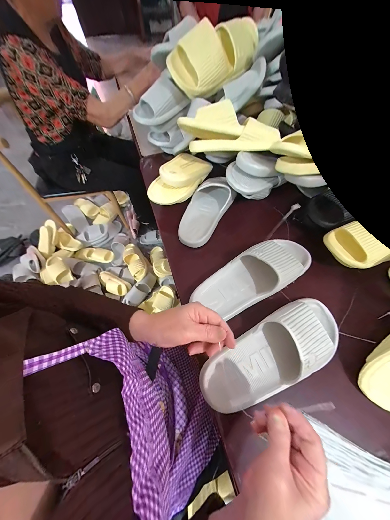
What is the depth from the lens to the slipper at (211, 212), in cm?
46.9
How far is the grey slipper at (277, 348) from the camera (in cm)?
31.5
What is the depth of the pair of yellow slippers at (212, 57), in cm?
49.0
